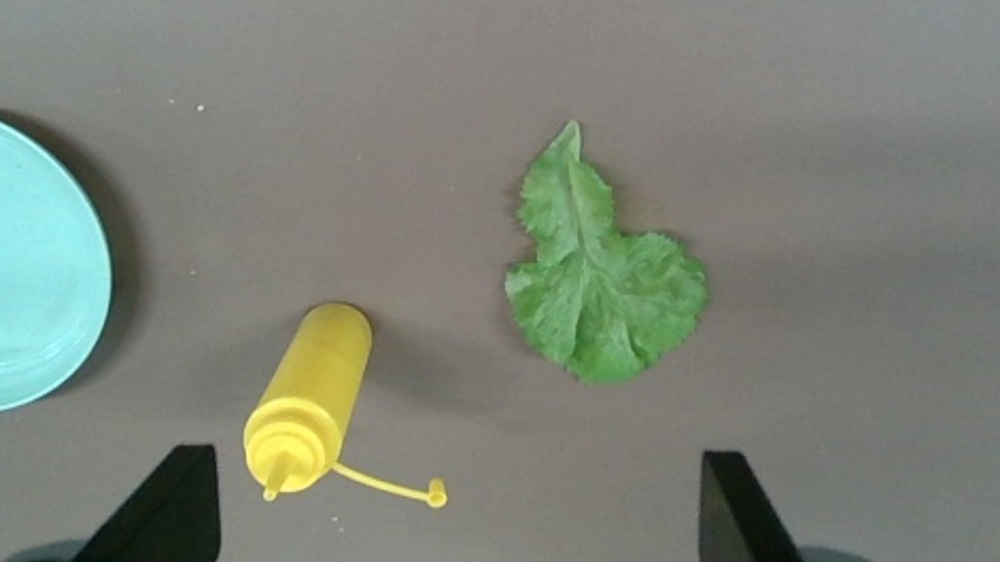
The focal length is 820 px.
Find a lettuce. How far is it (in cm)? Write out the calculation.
Location: (597, 283)
Endpoints: (520, 196), (662, 357)
Span in pixels = sqrt((662 - 520)^2 + (357 - 196)^2) = 215 px
Actual span: about 14.3 cm
Depth = focal length * actual span / span in pixels = 820 * 14.3 / 215 = 54.5 cm
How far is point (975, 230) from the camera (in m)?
0.534
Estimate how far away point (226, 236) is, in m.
0.523
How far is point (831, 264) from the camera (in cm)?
53.7
